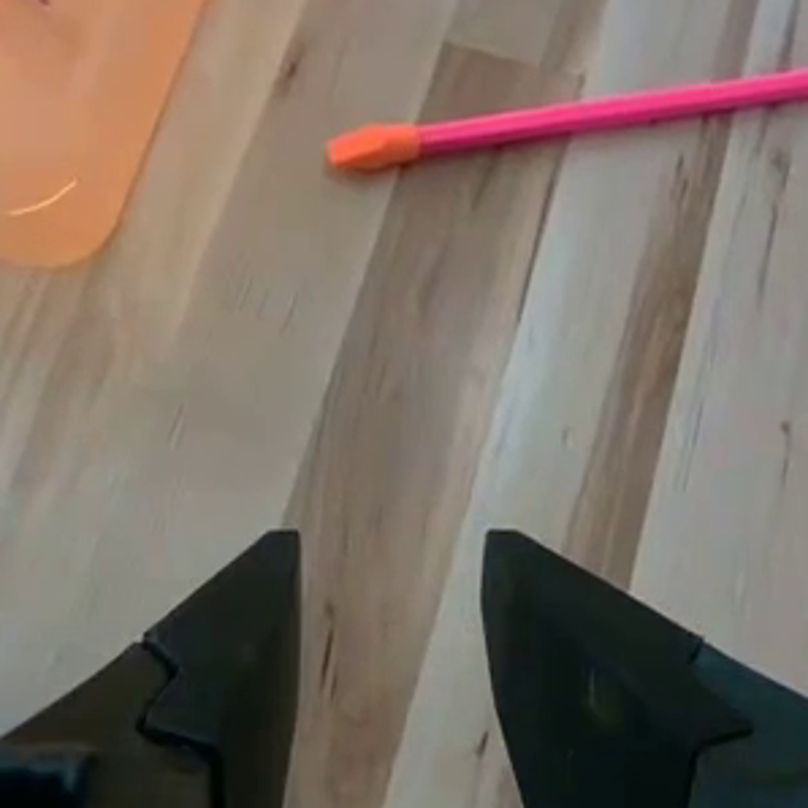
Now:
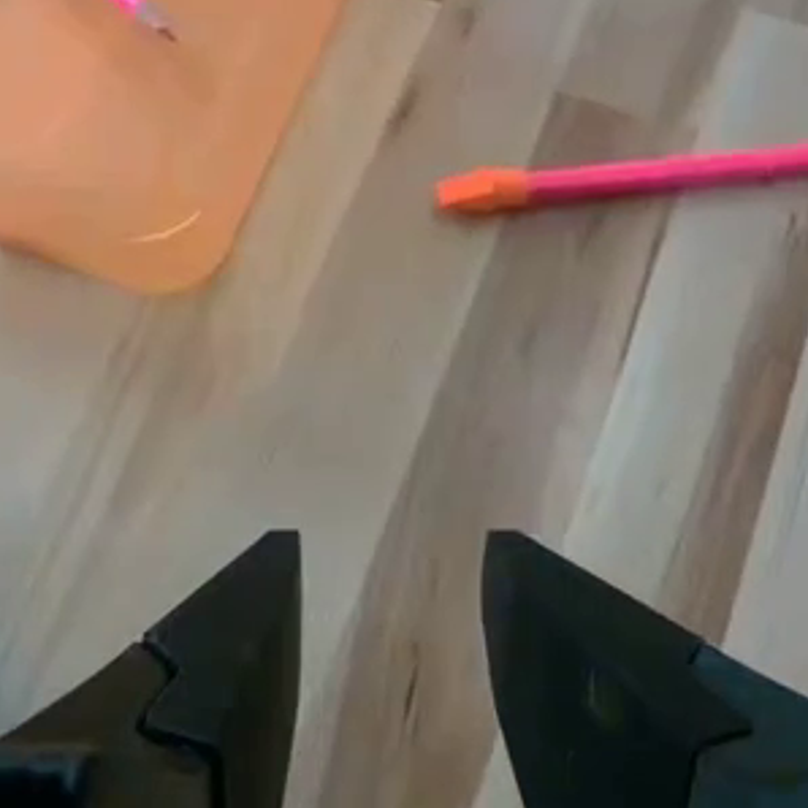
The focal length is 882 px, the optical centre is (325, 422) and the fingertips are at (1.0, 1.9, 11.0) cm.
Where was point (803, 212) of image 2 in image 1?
[690, 154]
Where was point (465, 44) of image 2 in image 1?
out of view
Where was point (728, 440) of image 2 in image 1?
[627, 384]
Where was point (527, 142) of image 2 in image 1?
[416, 95]
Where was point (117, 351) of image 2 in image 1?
[9, 328]
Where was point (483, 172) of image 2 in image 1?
[373, 128]
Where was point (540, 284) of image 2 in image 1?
[436, 237]
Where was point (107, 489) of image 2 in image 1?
[6, 473]
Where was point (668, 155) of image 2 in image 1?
[556, 103]
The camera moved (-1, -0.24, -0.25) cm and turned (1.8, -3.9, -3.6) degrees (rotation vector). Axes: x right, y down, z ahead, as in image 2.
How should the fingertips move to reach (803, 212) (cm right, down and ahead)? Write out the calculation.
Match in image 1: (690, 154)
Lens distortion: small, but the point shifts too little to triangulate reliably
Depth by eye ≈ 25.0 cm
Right of the camera ≈ 13.7 cm
Down from the camera ≈ -6.0 cm
Offset = (right, down, depth) - fingertips = (13.7, -6.0, 25.0) - (1.0, 1.9, 11.0) = (12.7, -7.9, 14.0) cm
Between the fingers? no
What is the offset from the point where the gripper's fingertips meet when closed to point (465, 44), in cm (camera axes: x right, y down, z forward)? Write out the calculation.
Match in image 1: out of view, so can't triangulate
Depth by eye ≈ 27.3 cm
Right of the camera = (x - centre x) × depth / focal length = (465 - 325) × 27.3 / 882 = 4.3 cm
Down from the camera = (y - centre y) × depth / focal length = (44 - 422) × 27.3 / 882 = -11.7 cm
Offset = (right, down, depth) - fingertips = (4.3, -11.7, 27.3) - (1.0, 1.9, 11.0) = (3.3, -13.6, 16.3) cm
Between the fingers? no
